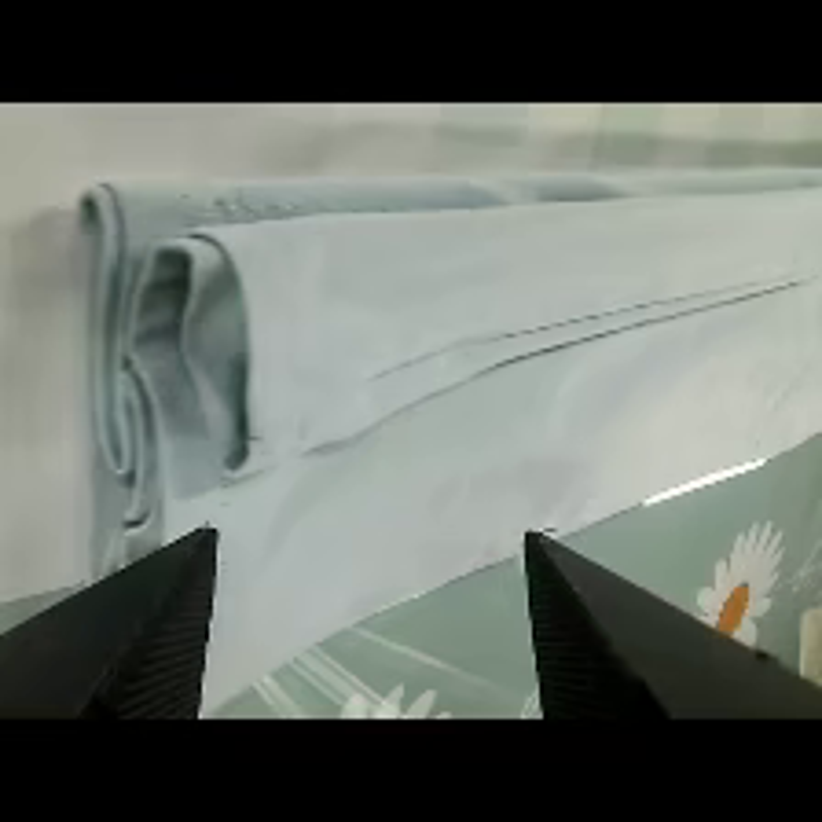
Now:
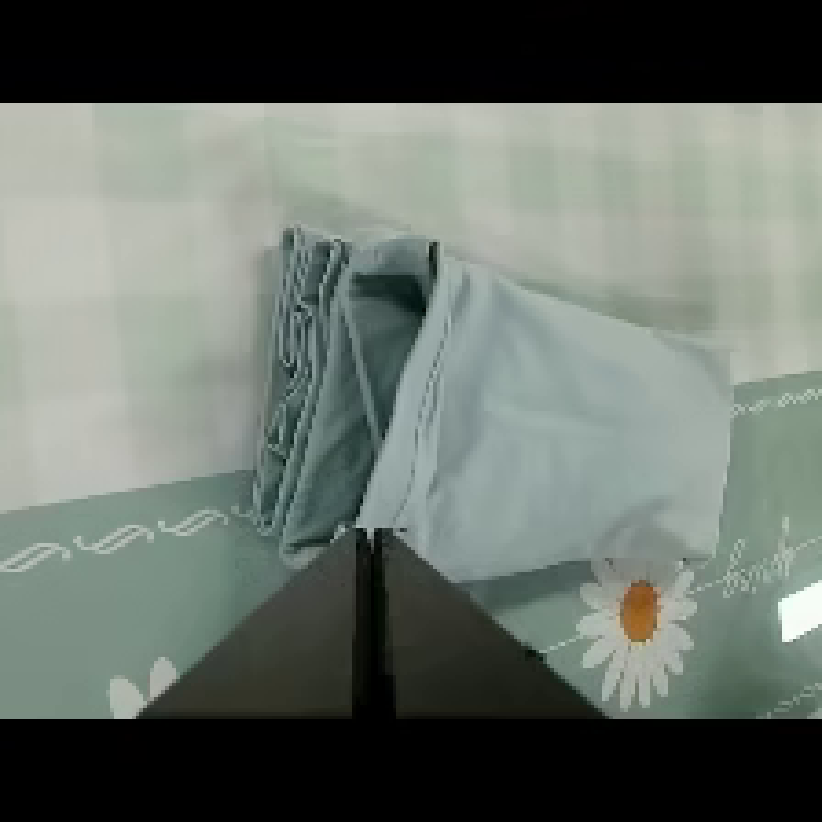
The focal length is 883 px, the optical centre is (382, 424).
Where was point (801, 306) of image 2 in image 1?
out of view
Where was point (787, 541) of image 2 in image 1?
out of view
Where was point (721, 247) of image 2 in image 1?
out of view
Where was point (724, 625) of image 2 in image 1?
[783, 621]
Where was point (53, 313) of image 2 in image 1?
[351, 293]
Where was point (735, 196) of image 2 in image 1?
out of view
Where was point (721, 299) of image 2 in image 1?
out of view
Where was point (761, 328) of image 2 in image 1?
out of view
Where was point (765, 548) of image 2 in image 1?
out of view
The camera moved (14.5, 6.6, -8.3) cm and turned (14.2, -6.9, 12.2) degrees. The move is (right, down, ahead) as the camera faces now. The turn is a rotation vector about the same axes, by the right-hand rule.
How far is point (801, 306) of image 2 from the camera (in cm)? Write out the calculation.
Match in image 1: out of view, so can't triangulate
Estimated depth: about 67.8 cm
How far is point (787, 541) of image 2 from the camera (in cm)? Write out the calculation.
Match in image 1: out of view, so can't triangulate
Estimated depth: about 65.6 cm
